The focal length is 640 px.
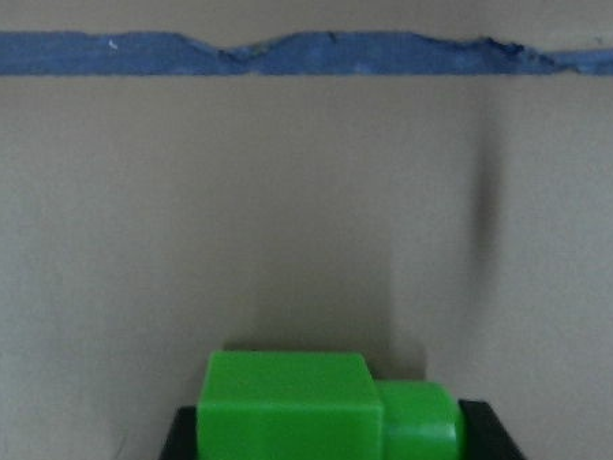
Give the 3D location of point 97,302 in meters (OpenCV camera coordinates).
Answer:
(-0.053, 0.018, 0.159)

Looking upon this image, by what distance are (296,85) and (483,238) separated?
60 millimetres

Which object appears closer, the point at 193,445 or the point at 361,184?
the point at 193,445

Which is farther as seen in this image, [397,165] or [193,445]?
[397,165]

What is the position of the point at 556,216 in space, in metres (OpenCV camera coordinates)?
(0.062, -0.003, 0.161)

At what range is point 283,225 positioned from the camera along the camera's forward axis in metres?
0.16

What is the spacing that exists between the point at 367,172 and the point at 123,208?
6.1cm

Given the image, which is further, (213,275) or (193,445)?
(213,275)

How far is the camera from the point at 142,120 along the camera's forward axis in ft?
0.50

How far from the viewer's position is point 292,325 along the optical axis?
6.41 inches

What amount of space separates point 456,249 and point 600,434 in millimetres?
64

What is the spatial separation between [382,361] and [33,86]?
0.362 feet

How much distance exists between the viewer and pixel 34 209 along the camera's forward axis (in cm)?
15.5

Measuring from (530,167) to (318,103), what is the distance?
5.5 centimetres

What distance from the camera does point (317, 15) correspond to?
0.15 metres

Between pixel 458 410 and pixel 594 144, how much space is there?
2.88 inches

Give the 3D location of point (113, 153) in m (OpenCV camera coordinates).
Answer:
(-0.047, -0.019, 0.153)

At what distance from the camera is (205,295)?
160 millimetres

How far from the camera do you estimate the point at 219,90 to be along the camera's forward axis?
0.15 m

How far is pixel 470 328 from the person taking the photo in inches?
6.51

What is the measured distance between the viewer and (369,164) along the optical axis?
0.514 ft
